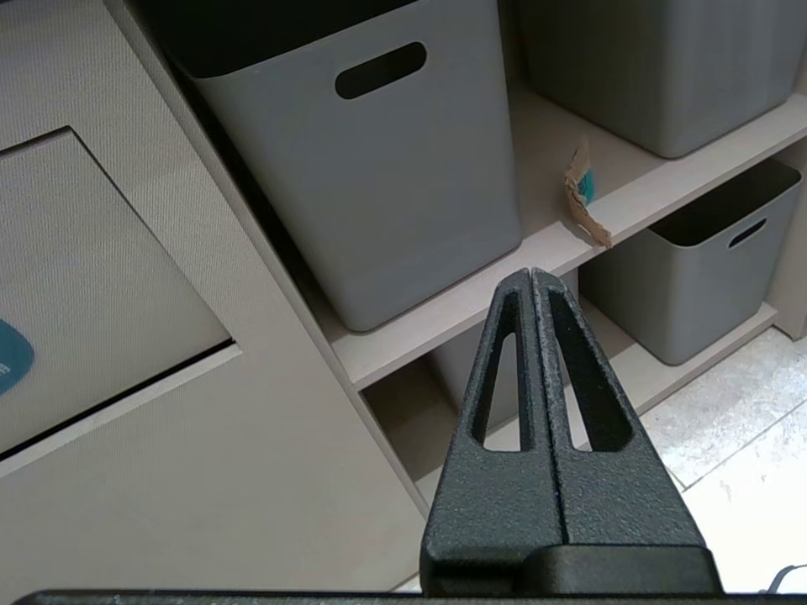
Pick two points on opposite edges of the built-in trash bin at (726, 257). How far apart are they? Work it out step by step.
Real size: about 33.4 cm
Edge pixels: (617, 323), (789, 220)
Size in the image = sqrt((789 - 617)^2 + (323 - 220)^2) = 200 px
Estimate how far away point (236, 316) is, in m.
0.440
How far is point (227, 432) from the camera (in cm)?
50.3
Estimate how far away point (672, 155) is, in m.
0.715
